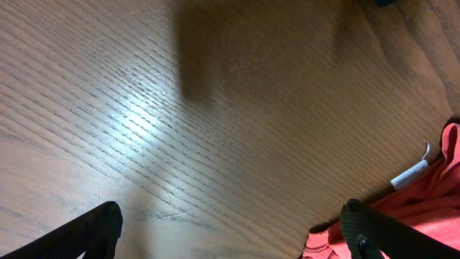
the cloth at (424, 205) lateral offset from jaws: Right by 16 centimetres.
the small white care label horizontal offset from tool tip: Right by 15 centimetres.
distance from camera to the cloth: 20 centimetres.
depth of the small white care label: 20 centimetres.
